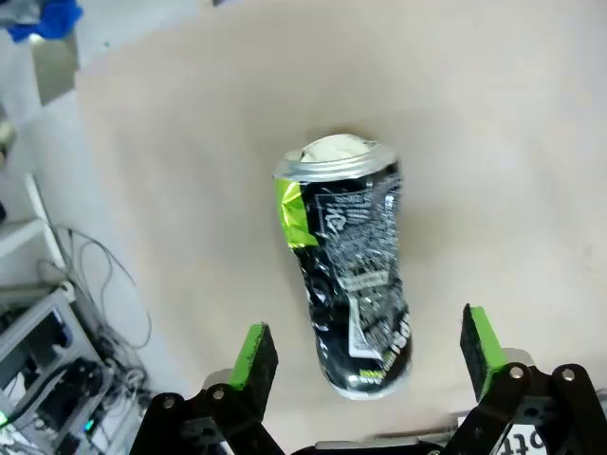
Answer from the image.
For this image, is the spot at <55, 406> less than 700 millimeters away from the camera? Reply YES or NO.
NO.
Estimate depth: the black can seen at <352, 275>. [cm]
Roughly 15.0 centimeters.
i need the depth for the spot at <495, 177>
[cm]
Roughly 16.8 centimeters.
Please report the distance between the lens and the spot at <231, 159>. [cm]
Roughly 18.5 centimeters.
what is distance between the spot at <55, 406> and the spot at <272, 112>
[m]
Roughly 1.818 meters.
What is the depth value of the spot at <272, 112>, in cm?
Roughly 17.2 centimeters.
